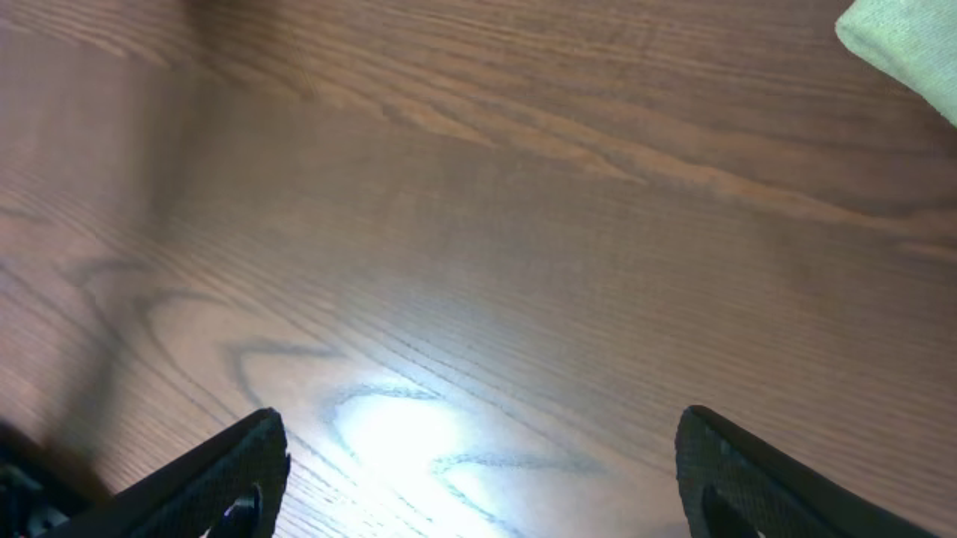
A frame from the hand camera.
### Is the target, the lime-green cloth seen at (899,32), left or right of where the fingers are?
Right

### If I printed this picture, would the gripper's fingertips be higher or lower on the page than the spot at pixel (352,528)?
Higher

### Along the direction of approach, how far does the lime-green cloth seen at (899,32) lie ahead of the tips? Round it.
About 22 centimetres

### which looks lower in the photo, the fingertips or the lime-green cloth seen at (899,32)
The fingertips

